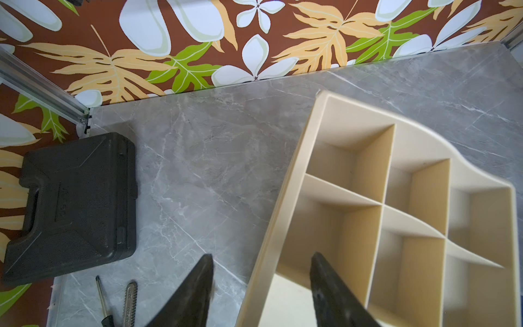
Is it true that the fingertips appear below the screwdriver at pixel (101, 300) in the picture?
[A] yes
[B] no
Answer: B
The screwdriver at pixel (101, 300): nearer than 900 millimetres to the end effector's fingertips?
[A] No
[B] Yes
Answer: B
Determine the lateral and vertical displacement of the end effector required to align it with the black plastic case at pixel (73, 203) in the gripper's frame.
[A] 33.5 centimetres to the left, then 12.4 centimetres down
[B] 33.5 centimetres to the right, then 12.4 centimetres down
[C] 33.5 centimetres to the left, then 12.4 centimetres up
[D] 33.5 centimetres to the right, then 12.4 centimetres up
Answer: A
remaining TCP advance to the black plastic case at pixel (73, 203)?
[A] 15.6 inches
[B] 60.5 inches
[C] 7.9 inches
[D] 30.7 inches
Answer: C
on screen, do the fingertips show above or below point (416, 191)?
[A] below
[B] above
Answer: A
